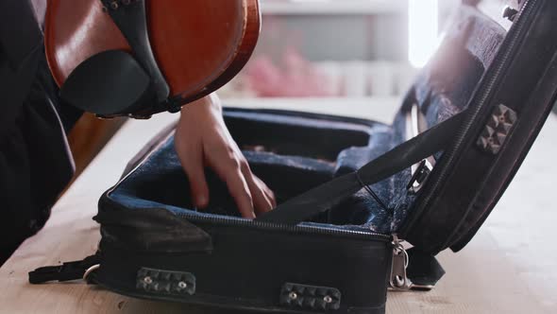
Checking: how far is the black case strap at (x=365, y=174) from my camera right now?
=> approximately 103.0 cm
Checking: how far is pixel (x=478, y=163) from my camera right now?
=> approximately 100.3 cm
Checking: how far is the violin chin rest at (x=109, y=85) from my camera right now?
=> approximately 106.0 cm
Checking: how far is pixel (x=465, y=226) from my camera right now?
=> approximately 103.6 cm
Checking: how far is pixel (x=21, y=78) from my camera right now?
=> approximately 124.5 cm
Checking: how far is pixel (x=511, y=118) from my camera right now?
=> approximately 98.7 cm
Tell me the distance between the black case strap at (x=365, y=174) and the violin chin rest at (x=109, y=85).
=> approximately 24.5 cm
